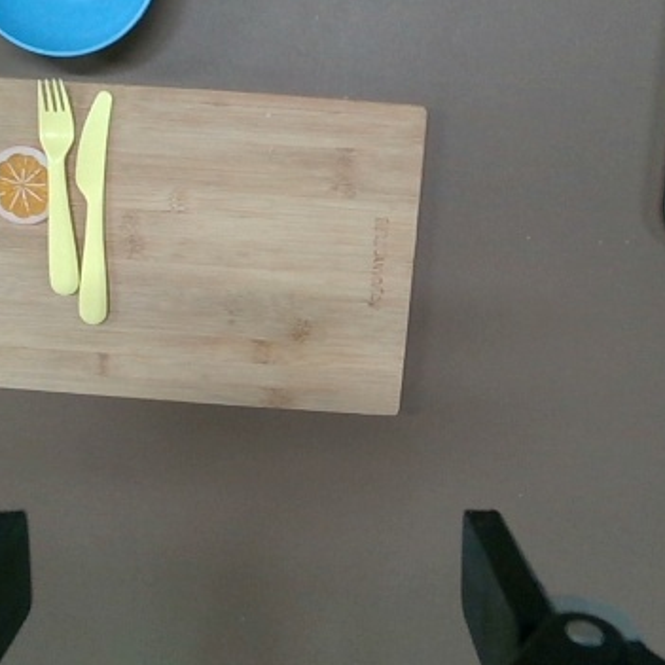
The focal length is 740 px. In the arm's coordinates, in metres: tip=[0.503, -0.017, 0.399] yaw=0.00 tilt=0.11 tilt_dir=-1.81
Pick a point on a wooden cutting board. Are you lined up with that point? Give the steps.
Wooden cutting board: pixel (264, 211)
Going straight down, the gripper lands at: (293, 230)
Error right in the image ≈ -0.021 m
Error up in the image ≈ 0.015 m
Image right, in the arm's axes = (cos(yaw), sin(yaw)) = (cos(0.00), sin(0.00)) = (1.000, 0.000)
Image up, in the arm's axes = (-sin(yaw), cos(yaw)) = (0.000, 1.000)
Move = error right * image right + error up * image up = -0.021 * (1.000, 0.000) + 0.015 * (0.000, 1.000) = (-0.021, 0.015) m
New position = tip + move = (0.503, -0.017) + (-0.021, 0.015) = (0.482, -0.002) m
Length of the move = sqrt((-0.021)^2 + 0.015^2) = 0.026 m
Lined up (within 0.02 m)? 0.026 >= 0.02, so no
